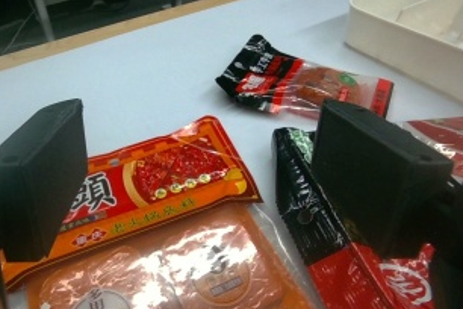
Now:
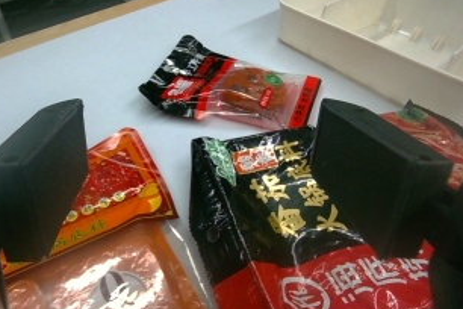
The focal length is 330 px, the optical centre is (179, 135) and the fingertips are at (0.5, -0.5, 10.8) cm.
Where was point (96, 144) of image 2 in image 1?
[176, 130]
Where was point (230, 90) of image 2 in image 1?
[307, 86]
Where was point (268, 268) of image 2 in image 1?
[367, 251]
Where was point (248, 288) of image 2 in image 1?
[349, 269]
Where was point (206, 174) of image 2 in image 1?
[293, 162]
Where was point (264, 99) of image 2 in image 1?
[341, 96]
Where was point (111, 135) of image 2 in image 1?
[191, 122]
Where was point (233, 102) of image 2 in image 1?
[309, 98]
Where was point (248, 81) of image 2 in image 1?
[322, 79]
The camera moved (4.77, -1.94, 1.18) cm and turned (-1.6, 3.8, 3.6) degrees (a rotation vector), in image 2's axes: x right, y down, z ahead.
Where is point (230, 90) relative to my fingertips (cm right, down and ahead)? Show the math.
In image 1: (307, 86)
Lens distortion: small
Without the rotation = (307, 86) rotated by (1.6, -3.8, -3.6) degrees = (279, 71)
Shift in x = 279 − 230 = 49 px
Pixels from centre = 279 − 179 = 100 px
Depth = (focal length × move right − pixels from centre × move ahead) ÷ shift = (330 × 4.77 − 100 × 1.18) ÷ 49 = (1574.1 − 118) ÷ 49 = 1456.1 ÷ 49 = 29.7 cm
Right of the camera = (x − centre x) × depth ÷ focal length = (230 − 179) × 29.7 ÷ 330 = 4.6 cm
Down from the camera = (y − centre y) × depth ÷ focal length = (90 − 135) × 29.7 ÷ 330 = -4.0 cm
From the fingertips = (right, down, depth) − fingertips = (4.6, -4.0, 29.7) − (0.5, -0.5, 10.8) = (4.1, -3.5, 18.9) cm
Between the fingers? no
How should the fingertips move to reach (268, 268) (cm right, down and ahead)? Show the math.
In image 1: (367, 251)
Lens distortion: small
Without the rotation = (367, 251) rotated by (1.6, -3.8, -3.6) degrees = (344, 226)
Shift in x = 344 − 268 = 76 px
Pixels from centre = 344 − 179 = 165 px
Depth = (focal length × move right − pixels from centre × move ahead) ÷ shift = (330 × 4.77 − 165 × 1.18) ÷ 76 = (1574.1 − 194.7) ÷ 76 = 1379.4 ÷ 76 = 18.2 cm
Right of the camera = (x − centre x) × depth ÷ focal length = (268 − 179) × 18.2 ÷ 330 = 4.9 cm
Down from the camera = (y − centre y) × depth ÷ focal length = (268 − 135) × 18.2 ÷ 330 = 7.3 cm
From the fingertips = (right, down, depth) − fingertips = (4.9, 7.3, 18.2) − (0.5, -0.5, 10.8) = (4.4, 7.8, 7.4) cm
Between the fingers? no
